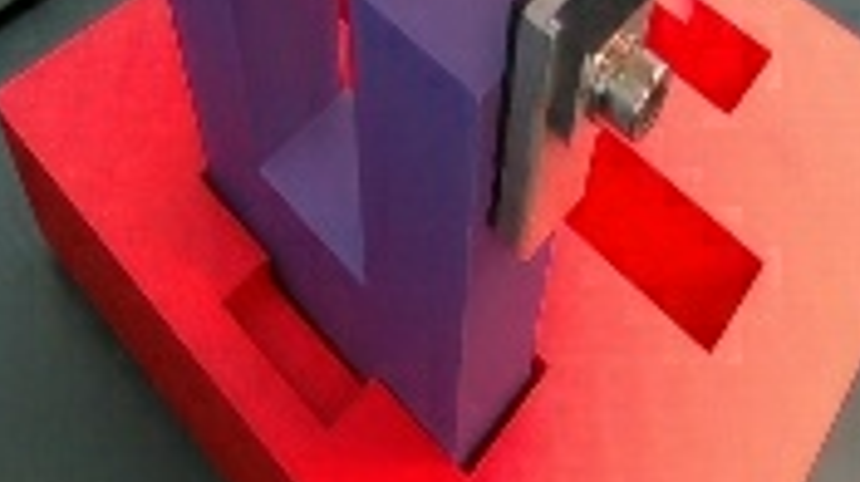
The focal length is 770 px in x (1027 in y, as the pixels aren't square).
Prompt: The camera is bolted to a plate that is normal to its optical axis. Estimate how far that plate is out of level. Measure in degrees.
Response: 40

